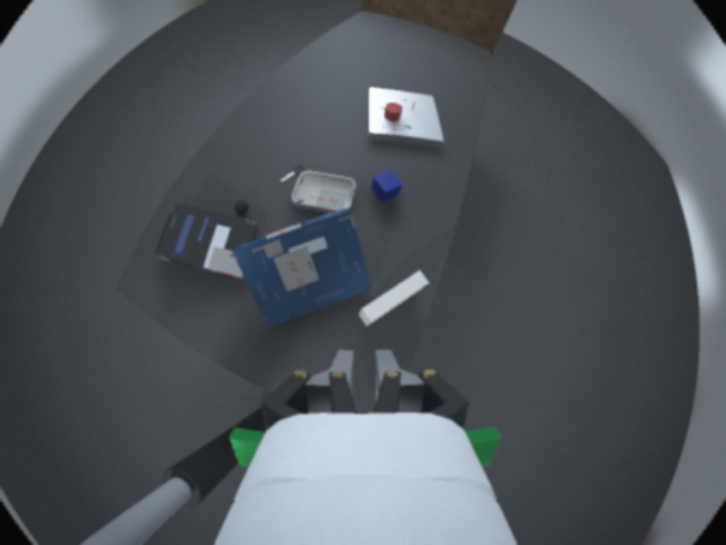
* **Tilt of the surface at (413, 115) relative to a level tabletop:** 0 deg
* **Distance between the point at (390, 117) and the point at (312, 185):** 24.0 cm
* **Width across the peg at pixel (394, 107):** 4.1 cm
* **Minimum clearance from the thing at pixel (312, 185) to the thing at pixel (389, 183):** 3.2 cm
